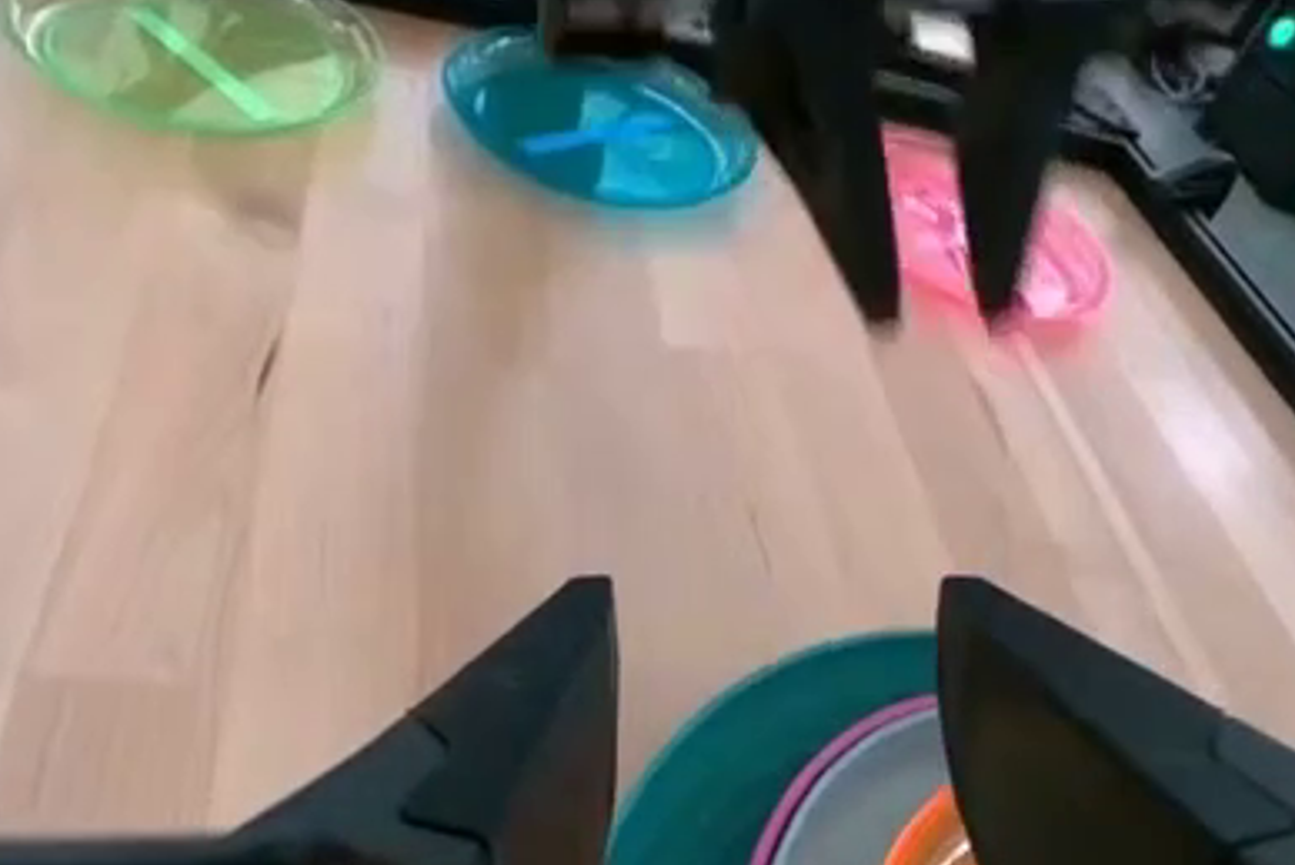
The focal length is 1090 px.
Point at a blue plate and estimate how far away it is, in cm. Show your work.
Position in the image: (615, 131)
Opposite edges: (445, 92), (755, 160)
Size in pixels = √((755 − 445)² + (160 − 92)²) = 317 px
Actual size ≈ 15.4 cm
Depth = focal length × actual size ÷ size in pixels = 1090 × 15.4 ÷ 317 = 53.0 cm
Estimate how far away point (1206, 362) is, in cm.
55.4
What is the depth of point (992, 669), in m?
0.09
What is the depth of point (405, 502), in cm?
33.3
